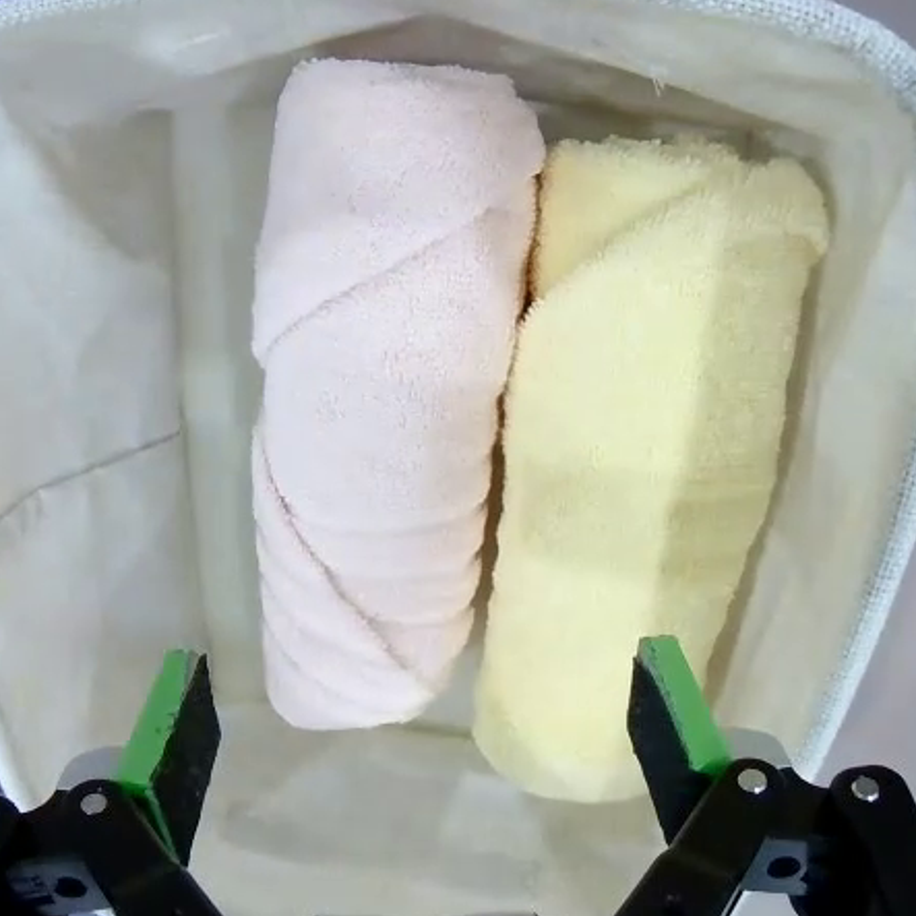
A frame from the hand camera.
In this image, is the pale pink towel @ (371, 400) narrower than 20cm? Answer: yes
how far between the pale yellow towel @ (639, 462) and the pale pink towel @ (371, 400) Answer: Roughly 7cm.
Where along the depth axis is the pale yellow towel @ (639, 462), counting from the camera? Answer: I'd estimate 19cm.
